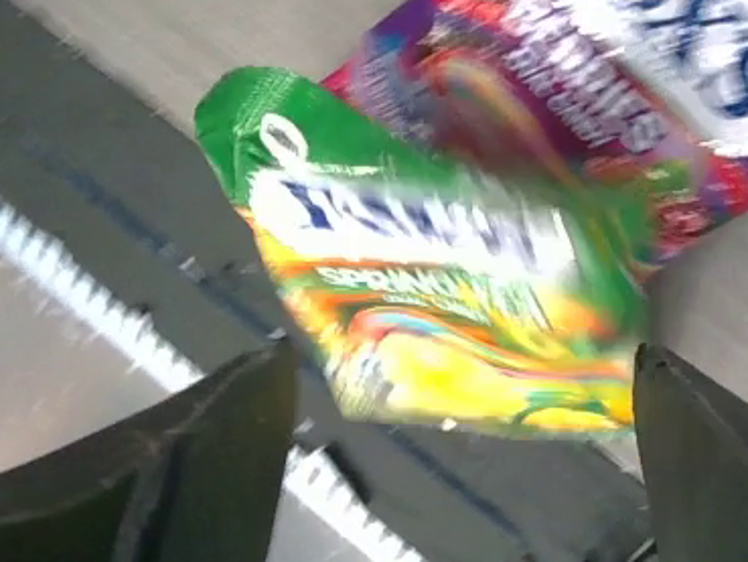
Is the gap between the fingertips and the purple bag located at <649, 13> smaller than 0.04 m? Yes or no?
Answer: no
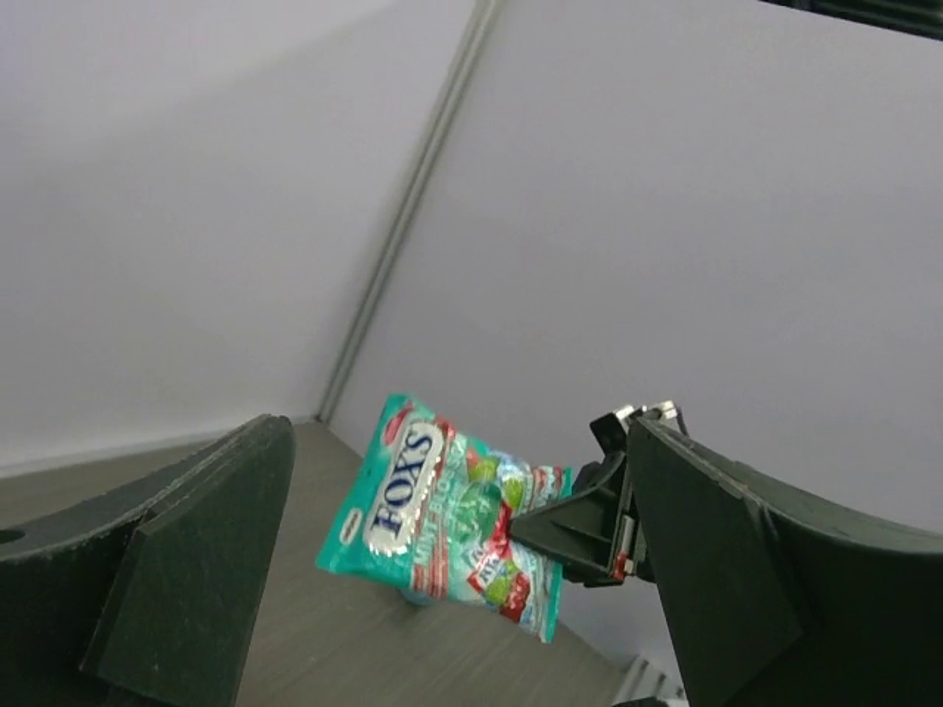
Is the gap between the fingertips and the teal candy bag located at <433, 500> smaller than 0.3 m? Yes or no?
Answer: yes
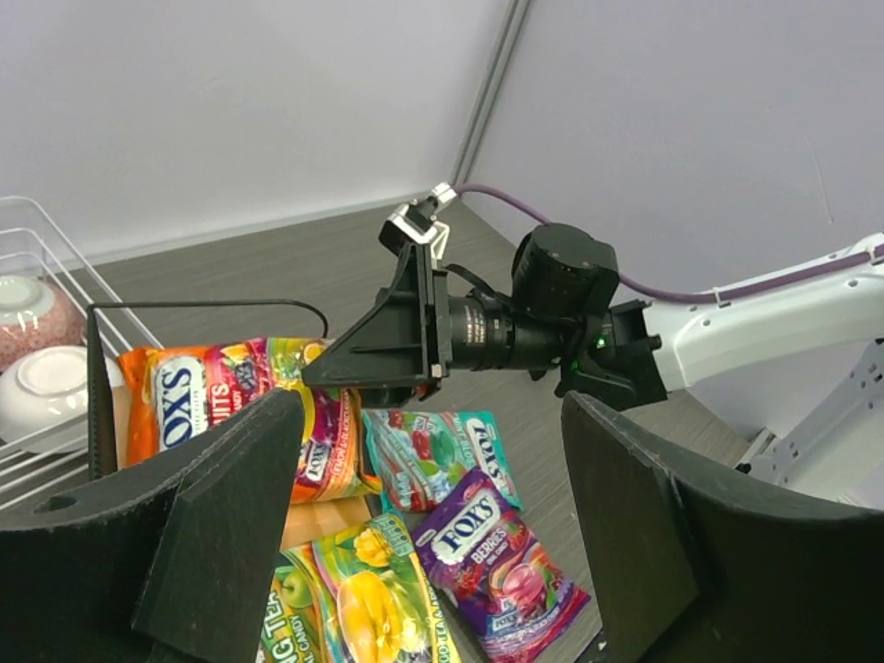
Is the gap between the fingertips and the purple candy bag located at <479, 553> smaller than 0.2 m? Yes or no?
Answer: no
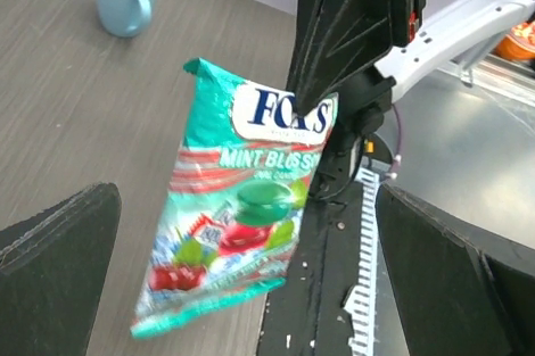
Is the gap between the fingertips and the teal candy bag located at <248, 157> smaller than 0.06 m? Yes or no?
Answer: no
